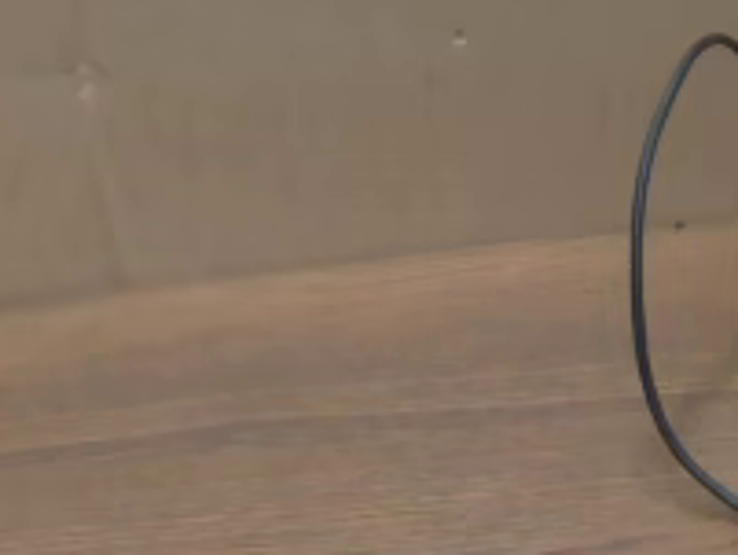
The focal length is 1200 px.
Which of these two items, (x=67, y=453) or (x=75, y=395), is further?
(x=75, y=395)

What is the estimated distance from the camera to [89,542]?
43.9cm

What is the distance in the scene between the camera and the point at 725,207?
621mm

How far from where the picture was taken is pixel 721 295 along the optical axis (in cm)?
54.7

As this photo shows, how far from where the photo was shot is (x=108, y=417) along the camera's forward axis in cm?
52.6

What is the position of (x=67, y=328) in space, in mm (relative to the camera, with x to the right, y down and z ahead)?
(-156, 27, 614)

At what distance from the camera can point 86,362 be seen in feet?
1.90

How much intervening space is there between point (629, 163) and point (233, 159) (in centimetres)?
20.4

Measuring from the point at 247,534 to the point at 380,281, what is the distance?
0.21 metres

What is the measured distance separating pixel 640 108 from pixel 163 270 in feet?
0.87

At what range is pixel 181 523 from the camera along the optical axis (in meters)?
0.44

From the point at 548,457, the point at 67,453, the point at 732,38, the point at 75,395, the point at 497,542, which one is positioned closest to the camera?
the point at 497,542

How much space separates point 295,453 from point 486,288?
15.7 centimetres

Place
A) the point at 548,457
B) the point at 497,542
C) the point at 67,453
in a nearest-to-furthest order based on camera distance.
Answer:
the point at 497,542 < the point at 548,457 < the point at 67,453

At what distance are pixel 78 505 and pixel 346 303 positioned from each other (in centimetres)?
18.3

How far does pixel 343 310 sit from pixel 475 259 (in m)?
0.08

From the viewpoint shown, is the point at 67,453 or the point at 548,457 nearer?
the point at 548,457

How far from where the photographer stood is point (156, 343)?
58.5cm

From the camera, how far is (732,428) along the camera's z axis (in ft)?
1.48

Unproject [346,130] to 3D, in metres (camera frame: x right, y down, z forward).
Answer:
(-0.012, -0.075, 0.613)

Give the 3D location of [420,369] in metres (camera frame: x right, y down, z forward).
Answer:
(0.022, 0.040, 0.525)

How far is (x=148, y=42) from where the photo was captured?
0.60m
